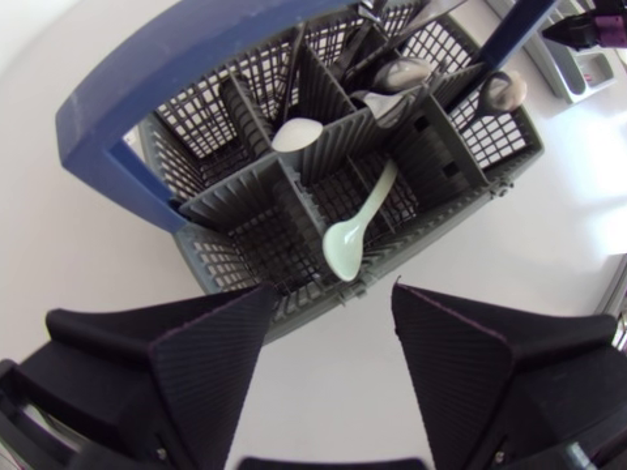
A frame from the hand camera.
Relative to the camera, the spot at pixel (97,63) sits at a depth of 259 mm.
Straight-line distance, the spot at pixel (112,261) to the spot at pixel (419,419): 339 mm.
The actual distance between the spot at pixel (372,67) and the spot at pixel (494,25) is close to 331 mm.
